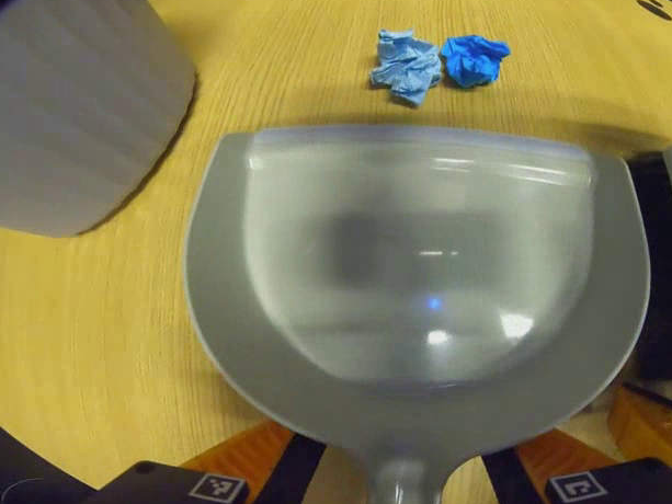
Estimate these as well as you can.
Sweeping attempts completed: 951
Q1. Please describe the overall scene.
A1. A grey dustpan extends from the gripper at the bottom of the view over a table with a light wood-grain surface. Two crumpled blue pieces, one lighter than the other, lie beyond its front edge. A pale ribbed container stands at the upper left, and dark and orange items are partly visible at the right.

Q2. Tell me how far into the scene the grey dustpan near (418,272) sits, measured from the camera.
A2. Looks like 15.3 cm.

Q3. Checking: how far is the surface at (424,380) from my camera right now?
A3. Somewhere near 13.7 cm.

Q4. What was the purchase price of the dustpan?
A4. The photo cannot show that.

Q5. Estimate how far from the lens the surface at (549,230) is.
A5. Somewhere near 14.2 cm.

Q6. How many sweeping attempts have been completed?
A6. A total of 951 sweeping attempts have been completed.

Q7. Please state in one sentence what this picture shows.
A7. The picture shows a grey dustpan held above a wooden-looking table, with two crumpled pieces of blue paper beyond it.

